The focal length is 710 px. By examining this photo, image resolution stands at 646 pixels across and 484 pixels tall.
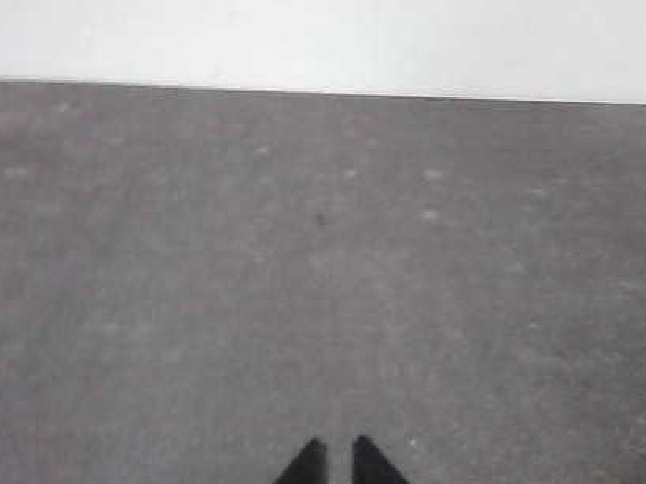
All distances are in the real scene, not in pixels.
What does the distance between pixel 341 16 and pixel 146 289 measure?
0.394m

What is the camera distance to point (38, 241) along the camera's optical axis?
1.413ft

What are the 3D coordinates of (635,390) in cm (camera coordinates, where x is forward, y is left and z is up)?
(33.9, -15.1, -7.2)

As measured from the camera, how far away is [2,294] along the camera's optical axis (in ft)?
1.245

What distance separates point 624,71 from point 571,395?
1.662 feet

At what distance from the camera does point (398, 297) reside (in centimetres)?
39.9

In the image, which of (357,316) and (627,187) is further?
(627,187)

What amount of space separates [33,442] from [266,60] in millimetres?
488

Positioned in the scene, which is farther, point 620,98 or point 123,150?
point 620,98

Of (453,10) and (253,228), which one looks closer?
(253,228)

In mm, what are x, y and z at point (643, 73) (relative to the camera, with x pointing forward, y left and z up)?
(736, -327, 172)

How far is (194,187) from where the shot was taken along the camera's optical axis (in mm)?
512

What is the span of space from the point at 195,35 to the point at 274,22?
0.074 m

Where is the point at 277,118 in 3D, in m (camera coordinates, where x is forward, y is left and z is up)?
(0.649, 0.041, 0.110)

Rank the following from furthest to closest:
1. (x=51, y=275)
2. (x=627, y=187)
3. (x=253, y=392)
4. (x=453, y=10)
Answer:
(x=453, y=10) → (x=627, y=187) → (x=51, y=275) → (x=253, y=392)

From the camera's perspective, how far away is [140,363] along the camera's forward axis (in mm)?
336

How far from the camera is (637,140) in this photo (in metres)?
0.655

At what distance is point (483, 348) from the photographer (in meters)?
0.362

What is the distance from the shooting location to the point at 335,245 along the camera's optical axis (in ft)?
1.473

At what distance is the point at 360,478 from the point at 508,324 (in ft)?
0.968

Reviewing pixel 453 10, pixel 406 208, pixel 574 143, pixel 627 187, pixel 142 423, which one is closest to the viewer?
pixel 142 423

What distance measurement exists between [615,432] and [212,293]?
0.706ft

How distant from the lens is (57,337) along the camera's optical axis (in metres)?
0.350
